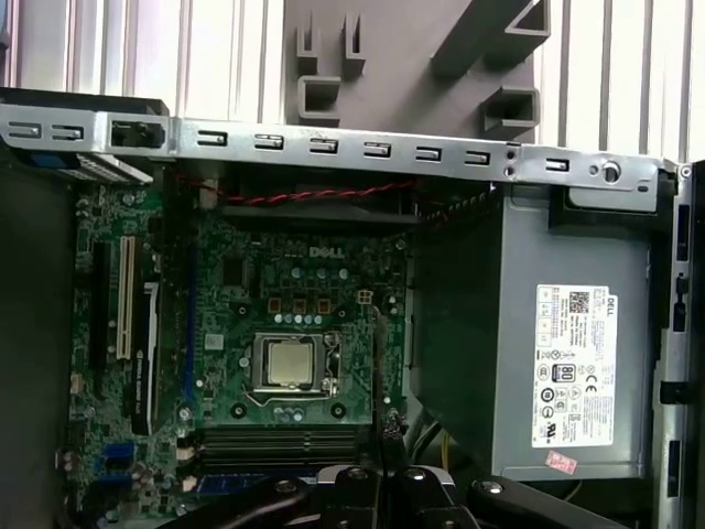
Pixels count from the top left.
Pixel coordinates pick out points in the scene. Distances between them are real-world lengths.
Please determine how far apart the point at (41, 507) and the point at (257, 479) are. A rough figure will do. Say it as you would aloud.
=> Fourteen centimetres.
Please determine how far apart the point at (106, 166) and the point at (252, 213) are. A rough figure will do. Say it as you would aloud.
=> Thirteen centimetres.
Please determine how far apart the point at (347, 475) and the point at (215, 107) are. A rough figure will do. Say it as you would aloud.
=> Thirty centimetres.
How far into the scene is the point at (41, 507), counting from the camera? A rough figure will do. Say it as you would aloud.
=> Twenty-eight centimetres.
